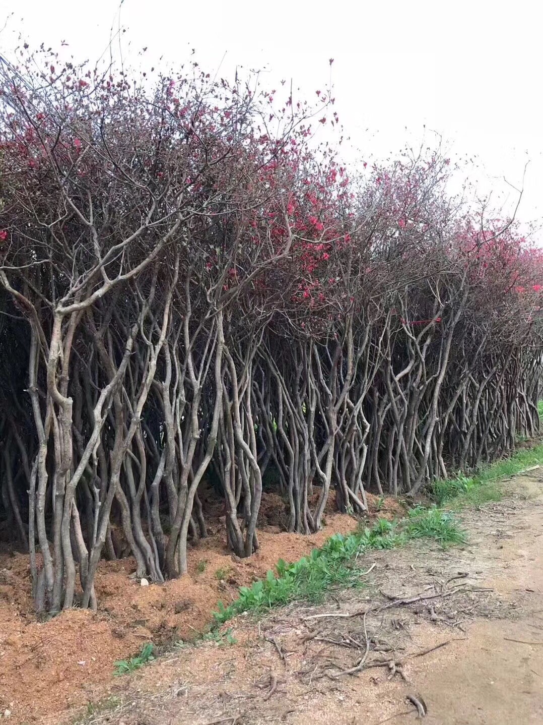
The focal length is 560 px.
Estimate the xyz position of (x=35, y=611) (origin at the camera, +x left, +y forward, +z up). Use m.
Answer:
(1.57, 3.71, -1.65)

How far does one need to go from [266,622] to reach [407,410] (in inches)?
170

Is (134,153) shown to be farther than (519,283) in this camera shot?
No

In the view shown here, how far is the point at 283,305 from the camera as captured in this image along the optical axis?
5082 mm

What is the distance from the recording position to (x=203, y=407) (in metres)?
5.91

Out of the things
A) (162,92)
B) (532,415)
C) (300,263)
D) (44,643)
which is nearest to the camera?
(44,643)

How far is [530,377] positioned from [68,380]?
29.0ft

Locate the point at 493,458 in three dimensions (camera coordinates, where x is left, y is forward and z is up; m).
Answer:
(-3.46, 8.72, -1.49)

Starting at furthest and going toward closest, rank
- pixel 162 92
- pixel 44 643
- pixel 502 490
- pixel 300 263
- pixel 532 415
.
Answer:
pixel 532 415, pixel 502 490, pixel 300 263, pixel 162 92, pixel 44 643

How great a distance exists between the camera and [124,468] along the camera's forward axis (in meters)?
4.75

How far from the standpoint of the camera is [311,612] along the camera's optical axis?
3.47m

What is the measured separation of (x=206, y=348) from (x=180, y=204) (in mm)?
1332

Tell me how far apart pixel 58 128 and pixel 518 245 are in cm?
626

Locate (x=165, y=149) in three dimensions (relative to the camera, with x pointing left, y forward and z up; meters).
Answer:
(0.71, 3.74, 1.42)

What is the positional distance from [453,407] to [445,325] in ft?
3.88

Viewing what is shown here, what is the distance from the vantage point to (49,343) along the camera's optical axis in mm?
4441

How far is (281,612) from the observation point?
353 centimetres

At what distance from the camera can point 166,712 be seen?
8.60ft

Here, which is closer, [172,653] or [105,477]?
[172,653]

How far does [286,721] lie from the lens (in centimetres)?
245

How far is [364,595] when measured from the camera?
3.66 meters

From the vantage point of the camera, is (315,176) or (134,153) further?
(315,176)

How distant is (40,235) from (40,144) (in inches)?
24.1
